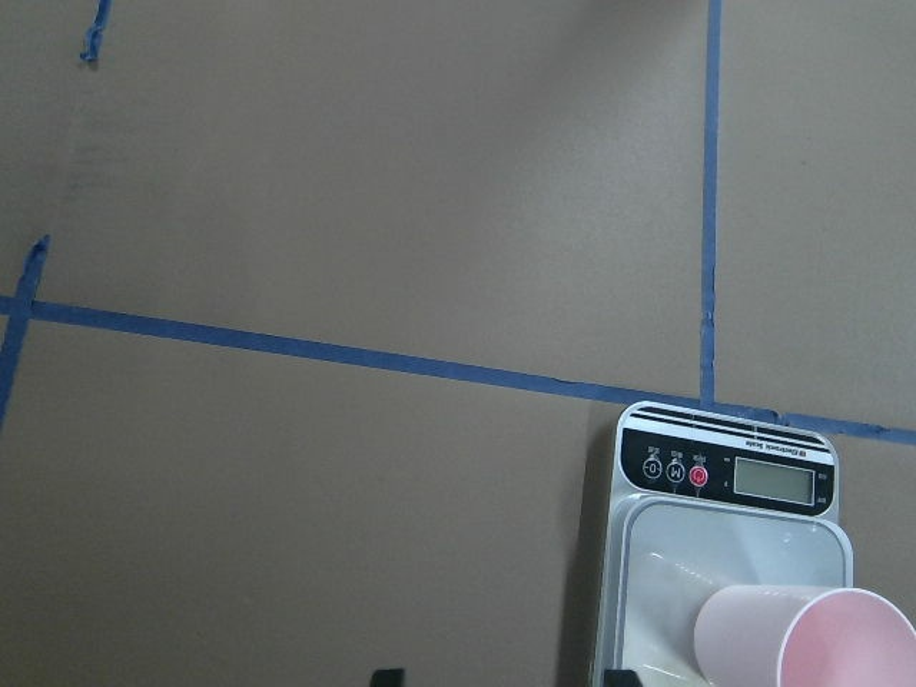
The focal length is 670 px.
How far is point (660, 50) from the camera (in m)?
0.467
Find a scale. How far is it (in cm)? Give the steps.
Position in the image: (723, 500)
Edge pixels: (605, 542), (851, 567)
Span in the image = √((851 - 605)² + (567 - 542)²) = 247 px
Physical span ≈ 14.7 cm
Depth = focal length · physical span / span in the image = 670 · 14.7 / 247 = 39.9 cm
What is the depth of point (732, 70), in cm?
47.6
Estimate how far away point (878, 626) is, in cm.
30.1
